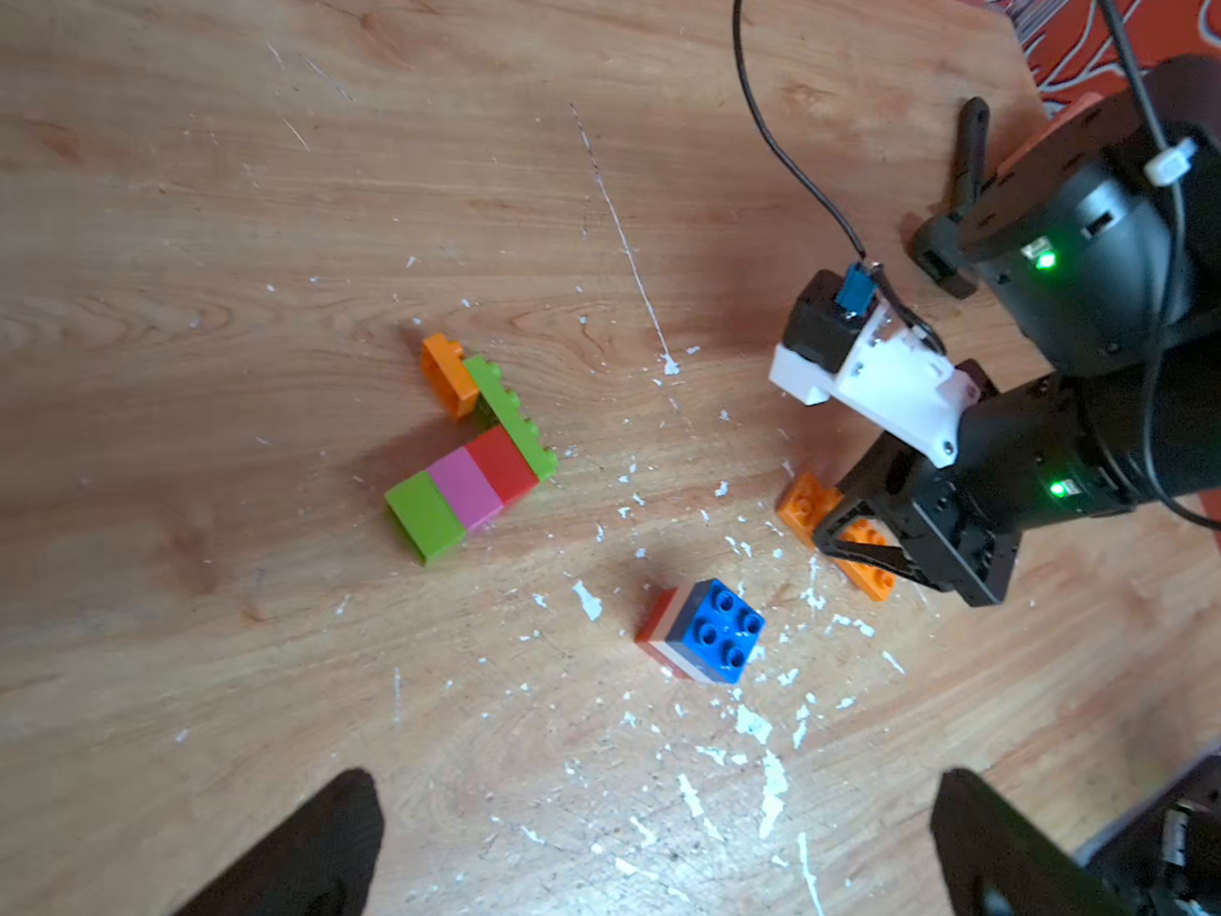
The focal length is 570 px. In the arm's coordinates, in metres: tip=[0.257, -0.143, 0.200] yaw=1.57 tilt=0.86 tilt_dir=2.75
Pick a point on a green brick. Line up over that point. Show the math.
Green brick: at (416, 501)
Where the gripper would land: (487, 718)
Gap right in the picture: about -0.040 m
Gap up in the picture: about 0.083 m
Picture right, in the arm's axes = (cos(yaw), sin(yaw)) = (cos(1.57), sin(1.57)) = (0.001, 1.000)
Picture up, in the arm's axes = (-sin(yaw), cos(yaw)) = (-1.000, 0.001)
Move = gap right * picture right + gap up * picture up = -0.040 * (0.001, 1.000) + 0.083 * (-1.000, 0.001) = (-0.083, -0.040) m
Target = tip + move = (0.257, -0.143) + (-0.083, -0.040) = (0.174, -0.183) m
Distance to move = sqrt((-0.083)^2 + (-0.040)^2) = 0.092 m
Lined up to begin with (within 0.02 m)? 0.092 >= 0.02, so no
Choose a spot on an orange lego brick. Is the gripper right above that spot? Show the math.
Orange lego brick: at (455, 389)
Where the gripper would land: (487, 718)
Gap right in the picture: about -0.029 m
Gap up in the picture: about 0.134 m
Picture right, in the arm's axes = (cos(yaw), sin(yaw)) = (cos(1.57), sin(1.57)) = (0.001, 1.000)
Picture up, in the arm's axes = (-sin(yaw), cos(yaw)) = (-1.000, 0.001)
Move = gap right * picture right + gap up * picture up = -0.029 * (0.001, 1.000) + 0.134 * (-1.000, 0.001) = (-0.134, -0.029) m
Target = tip + move = (0.257, -0.143) + (-0.134, -0.029) = (0.123, -0.172) m
Distance to move = sqrt((-0.134)^2 + (-0.029)^2) = 0.137 m
Lined up (within 0.02 m)? 0.137 >= 0.02, so no
